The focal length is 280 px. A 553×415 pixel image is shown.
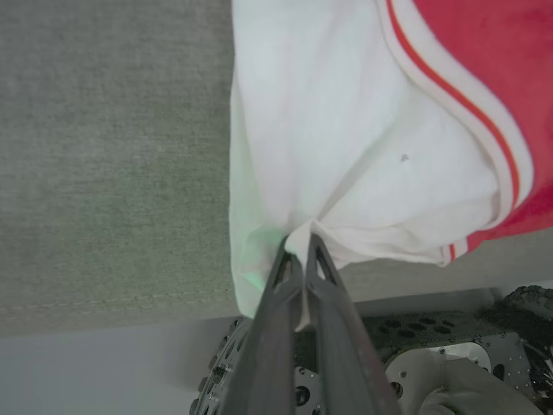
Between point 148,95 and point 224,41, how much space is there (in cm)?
4.0

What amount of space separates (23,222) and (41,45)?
7.9 centimetres

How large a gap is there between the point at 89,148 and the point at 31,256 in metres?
0.062

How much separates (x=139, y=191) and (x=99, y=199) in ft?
0.061

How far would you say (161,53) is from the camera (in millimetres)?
119

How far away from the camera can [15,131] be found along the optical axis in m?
0.126

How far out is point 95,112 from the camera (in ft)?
0.408

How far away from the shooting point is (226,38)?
118 millimetres

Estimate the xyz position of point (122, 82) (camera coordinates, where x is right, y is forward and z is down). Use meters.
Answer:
(-0.064, 0.122, -0.053)

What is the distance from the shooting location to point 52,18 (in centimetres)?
11.7

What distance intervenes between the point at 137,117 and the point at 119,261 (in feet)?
0.230

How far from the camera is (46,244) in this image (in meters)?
0.143

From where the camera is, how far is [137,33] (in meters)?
0.118

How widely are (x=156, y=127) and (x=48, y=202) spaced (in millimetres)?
63

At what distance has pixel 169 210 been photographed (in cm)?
14.1

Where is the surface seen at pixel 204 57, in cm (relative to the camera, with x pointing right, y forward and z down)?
(-3.0, 11.9, -6.3)

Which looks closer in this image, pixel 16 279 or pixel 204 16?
pixel 204 16

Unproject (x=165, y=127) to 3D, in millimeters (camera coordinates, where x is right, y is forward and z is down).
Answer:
(-48, 126, -35)

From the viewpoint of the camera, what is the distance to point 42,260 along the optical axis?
0.473ft
